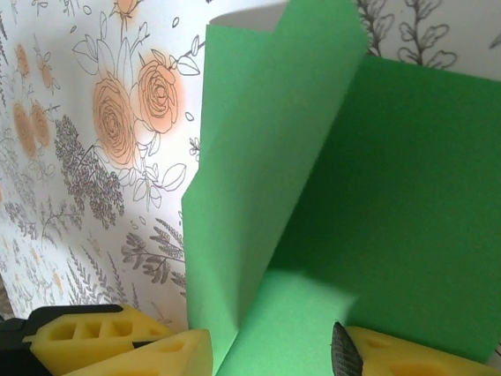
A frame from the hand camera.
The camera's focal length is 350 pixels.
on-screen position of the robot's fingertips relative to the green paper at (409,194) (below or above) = below
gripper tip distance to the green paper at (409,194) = 52 millimetres
